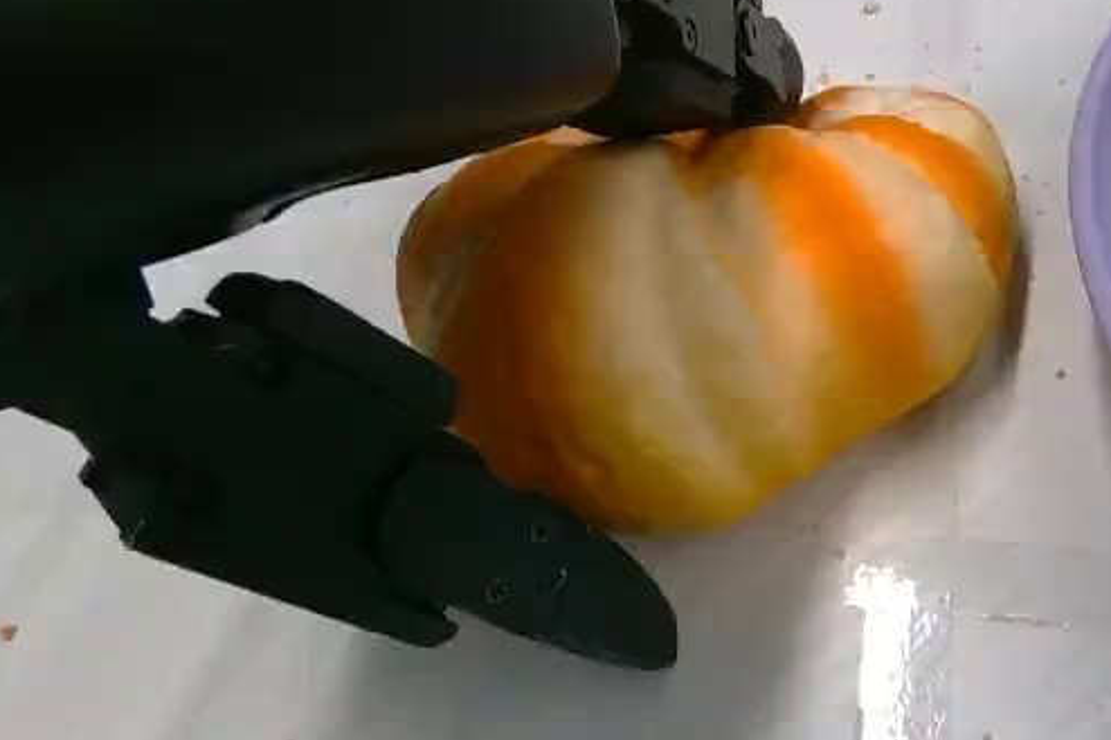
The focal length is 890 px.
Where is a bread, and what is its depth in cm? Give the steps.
Pixel: (727, 316)
Opposite edges: (689, 132), (752, 512)
Size in the image = √((752 - 689)² + (512 - 132)²) = 385 px
True size ≈ 5.7 cm
Depth = focal length × true size / size in the image = 890 × 5.7 / 385 = 13.2 cm
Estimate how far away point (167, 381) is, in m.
0.08
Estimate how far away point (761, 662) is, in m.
0.13
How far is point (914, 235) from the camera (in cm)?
13.0
